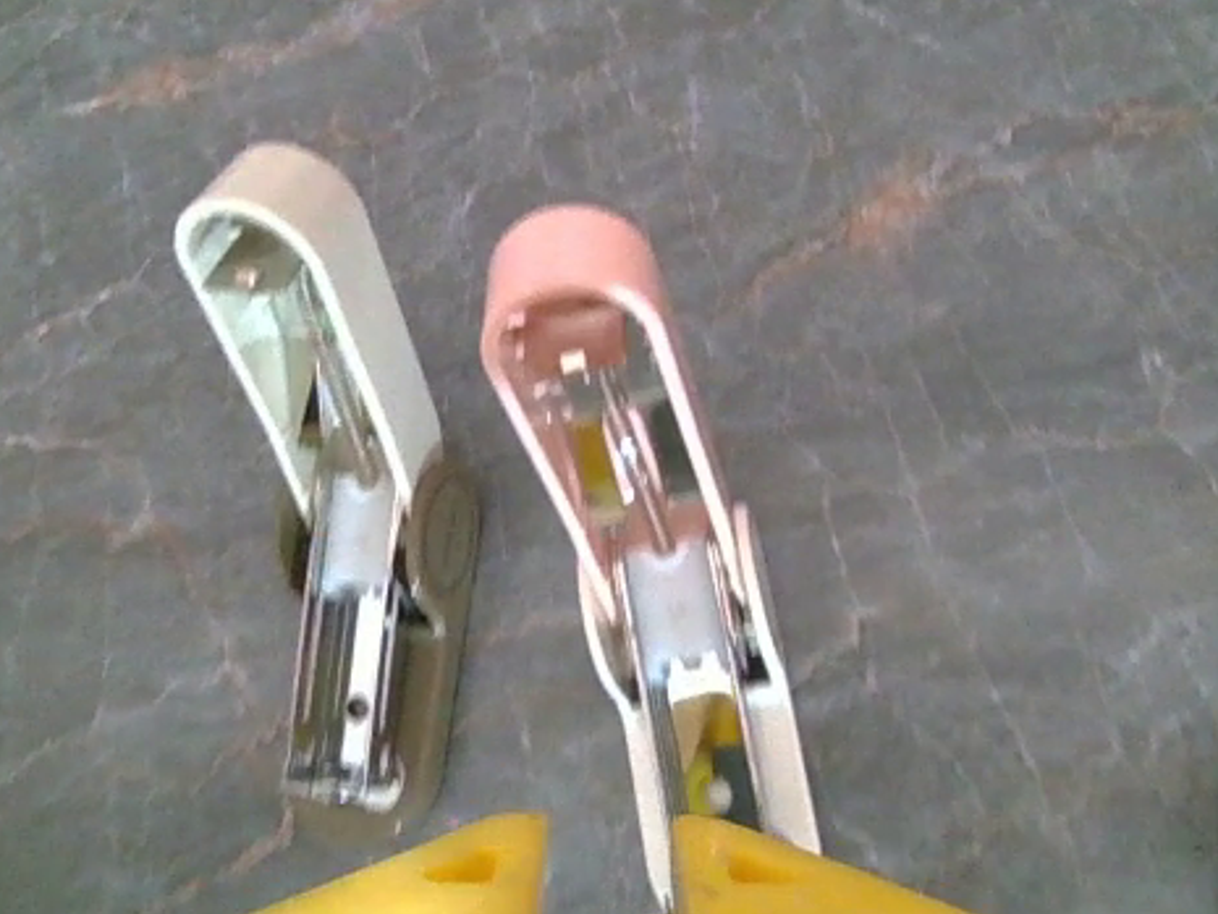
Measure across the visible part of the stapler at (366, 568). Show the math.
Real size: about 10.9 cm
Edges: (281, 145), (416, 816)
Size in pixels = sqrt((416 - 281)^2 + (816 - 145)^2) = 684 px
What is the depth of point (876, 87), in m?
0.189
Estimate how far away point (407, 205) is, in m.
0.207
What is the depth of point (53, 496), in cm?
21.2
